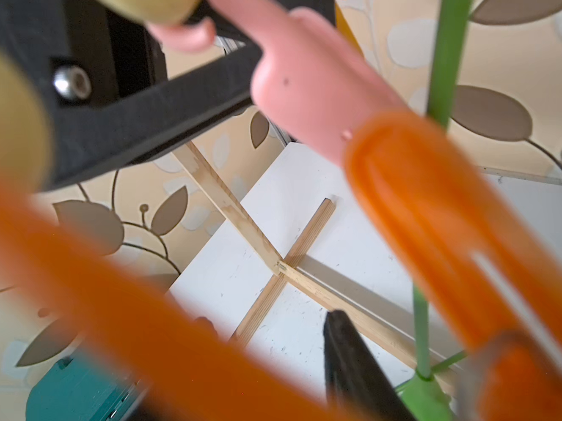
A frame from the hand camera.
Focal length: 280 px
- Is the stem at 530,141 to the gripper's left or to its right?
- Right, no doubt.
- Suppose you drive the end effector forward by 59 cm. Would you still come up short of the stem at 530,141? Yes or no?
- no
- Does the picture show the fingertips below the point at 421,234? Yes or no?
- Yes.
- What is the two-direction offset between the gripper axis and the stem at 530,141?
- It's 30.3 cm to the right and 3.0 cm down.
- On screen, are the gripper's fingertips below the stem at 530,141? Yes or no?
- Yes.
